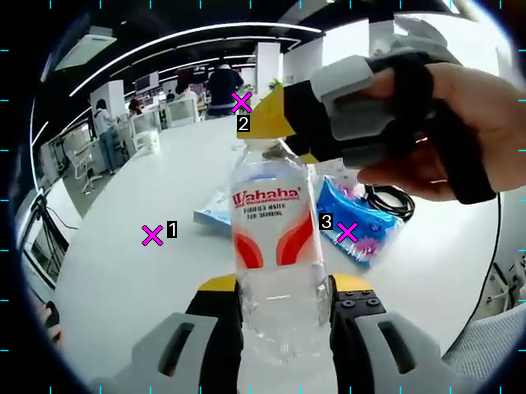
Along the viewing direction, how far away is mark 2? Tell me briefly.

The camera is 2781 millimeters from mark 2.

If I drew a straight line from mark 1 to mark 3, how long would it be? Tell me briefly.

My estimate is 289 millimeters.

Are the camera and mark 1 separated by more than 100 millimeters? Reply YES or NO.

YES.

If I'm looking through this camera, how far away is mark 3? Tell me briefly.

That's 219 millimeters.

